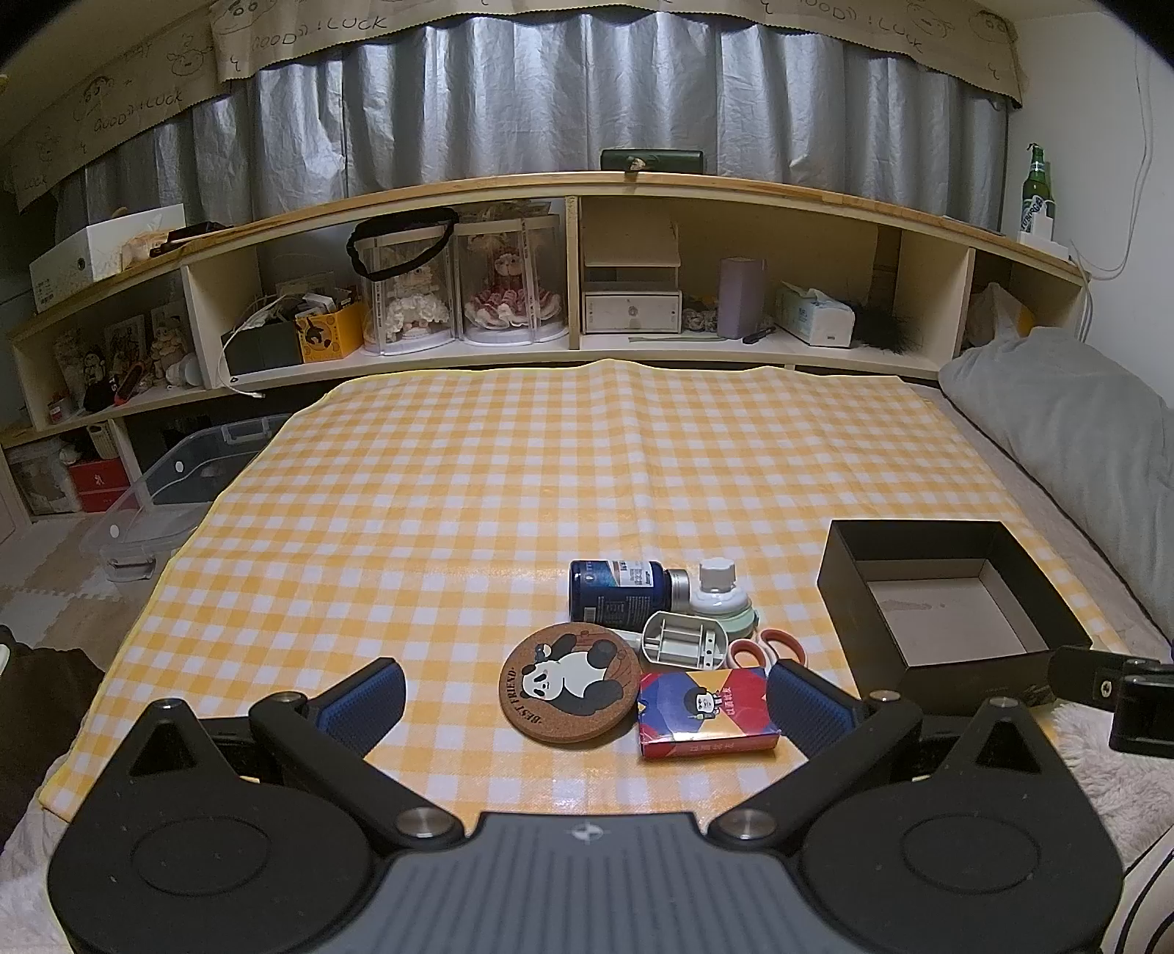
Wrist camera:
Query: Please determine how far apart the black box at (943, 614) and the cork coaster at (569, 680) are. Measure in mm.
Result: roughly 336 mm
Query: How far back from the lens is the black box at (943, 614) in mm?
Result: roughly 407 mm
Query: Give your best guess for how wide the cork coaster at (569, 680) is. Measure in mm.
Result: roughly 94 mm
